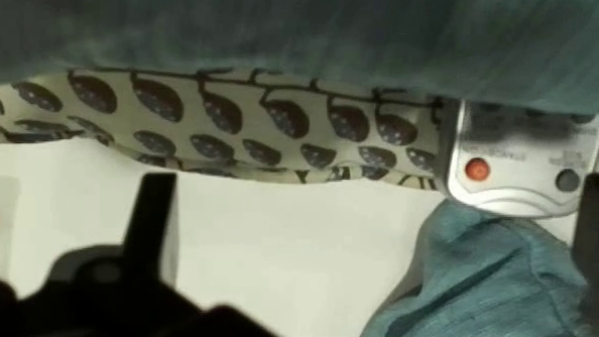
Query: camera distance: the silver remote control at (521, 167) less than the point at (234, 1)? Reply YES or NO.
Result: NO.
